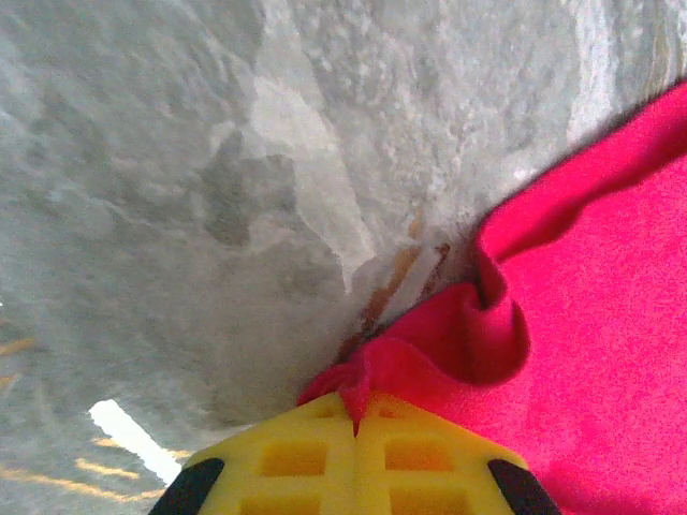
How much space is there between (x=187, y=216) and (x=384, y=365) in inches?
1.92

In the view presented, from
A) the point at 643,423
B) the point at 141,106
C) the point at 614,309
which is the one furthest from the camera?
the point at 643,423

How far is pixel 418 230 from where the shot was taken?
86mm

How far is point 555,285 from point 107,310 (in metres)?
0.096

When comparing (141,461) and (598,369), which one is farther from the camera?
(598,369)

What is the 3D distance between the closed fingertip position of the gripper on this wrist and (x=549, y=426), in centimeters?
6.2

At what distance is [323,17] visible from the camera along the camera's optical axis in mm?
63

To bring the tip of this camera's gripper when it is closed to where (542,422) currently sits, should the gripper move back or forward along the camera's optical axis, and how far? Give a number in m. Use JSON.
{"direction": "forward", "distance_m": 0.024}

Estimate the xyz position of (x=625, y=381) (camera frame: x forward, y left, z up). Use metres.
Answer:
(0.126, -0.084, -0.037)

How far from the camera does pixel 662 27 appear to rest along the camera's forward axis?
89 mm

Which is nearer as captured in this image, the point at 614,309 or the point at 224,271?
the point at 224,271

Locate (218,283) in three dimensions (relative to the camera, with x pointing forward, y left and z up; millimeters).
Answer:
(74, 23, -4)

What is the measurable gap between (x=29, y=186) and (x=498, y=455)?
0.078 meters

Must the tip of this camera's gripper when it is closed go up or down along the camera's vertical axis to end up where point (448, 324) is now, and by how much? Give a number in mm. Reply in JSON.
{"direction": "up", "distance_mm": 20}

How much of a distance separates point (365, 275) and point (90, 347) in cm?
5.0

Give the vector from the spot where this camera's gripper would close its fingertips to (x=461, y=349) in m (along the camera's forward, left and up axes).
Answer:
(0.002, -0.024, 0.014)

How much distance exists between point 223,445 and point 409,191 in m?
0.055

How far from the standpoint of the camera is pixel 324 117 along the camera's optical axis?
0.069 meters

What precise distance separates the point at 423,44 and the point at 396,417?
6.6 cm

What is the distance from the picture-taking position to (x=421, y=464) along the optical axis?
71 millimetres

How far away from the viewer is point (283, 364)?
3.40 inches

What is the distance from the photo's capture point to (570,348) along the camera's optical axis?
0.367 feet

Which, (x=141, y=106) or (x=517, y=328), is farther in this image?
(x=517, y=328)

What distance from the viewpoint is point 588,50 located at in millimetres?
84

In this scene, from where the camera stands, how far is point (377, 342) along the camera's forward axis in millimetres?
88

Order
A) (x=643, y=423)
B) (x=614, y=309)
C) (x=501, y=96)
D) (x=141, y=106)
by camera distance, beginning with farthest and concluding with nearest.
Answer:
(x=643, y=423)
(x=614, y=309)
(x=501, y=96)
(x=141, y=106)

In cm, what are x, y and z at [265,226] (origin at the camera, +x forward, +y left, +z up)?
(7.3, 1.4, 0.5)
